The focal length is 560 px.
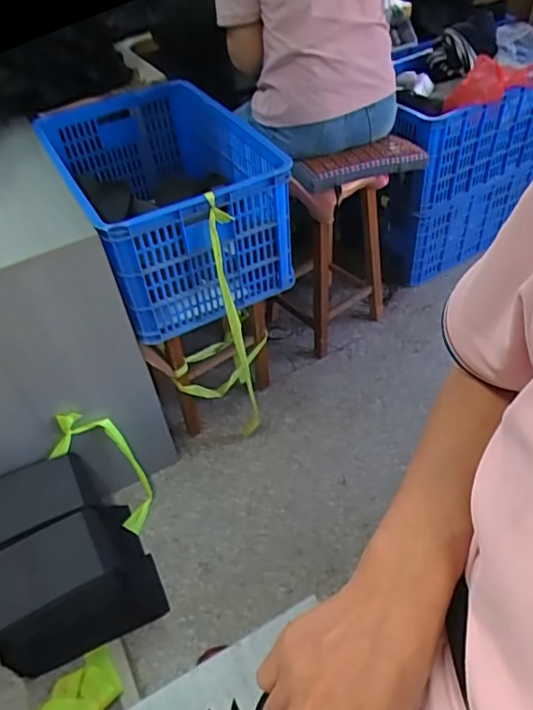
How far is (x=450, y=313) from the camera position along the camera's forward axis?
0.380 m

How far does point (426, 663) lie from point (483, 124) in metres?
1.699

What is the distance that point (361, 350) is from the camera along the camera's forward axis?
5.698 ft

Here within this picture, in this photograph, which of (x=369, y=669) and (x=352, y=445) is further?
(x=352, y=445)

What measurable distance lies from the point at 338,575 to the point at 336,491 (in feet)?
0.728

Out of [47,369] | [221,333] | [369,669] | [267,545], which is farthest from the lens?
[221,333]

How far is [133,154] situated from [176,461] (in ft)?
2.844

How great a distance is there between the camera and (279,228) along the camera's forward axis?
1.173m

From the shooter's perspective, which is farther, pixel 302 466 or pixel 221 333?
pixel 221 333

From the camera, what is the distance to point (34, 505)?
47.31 inches

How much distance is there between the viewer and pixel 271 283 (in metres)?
1.270

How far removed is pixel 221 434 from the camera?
1560mm

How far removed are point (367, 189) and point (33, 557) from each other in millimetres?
1130

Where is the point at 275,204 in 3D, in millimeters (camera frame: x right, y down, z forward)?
(18, -306, 1133)

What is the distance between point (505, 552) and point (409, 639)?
0.337 feet

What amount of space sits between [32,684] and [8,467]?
44.8 centimetres

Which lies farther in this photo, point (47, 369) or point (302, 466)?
point (302, 466)

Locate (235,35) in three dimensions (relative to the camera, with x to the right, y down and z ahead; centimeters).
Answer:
(-6.9, -70.8, 124.0)

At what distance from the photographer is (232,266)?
3.886 feet

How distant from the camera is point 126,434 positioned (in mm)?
1328

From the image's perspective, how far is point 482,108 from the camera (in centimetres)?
160.3

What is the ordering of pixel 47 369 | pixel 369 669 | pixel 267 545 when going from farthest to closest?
pixel 267 545 → pixel 47 369 → pixel 369 669

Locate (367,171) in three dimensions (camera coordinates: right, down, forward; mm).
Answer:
(237, -433, 1318)
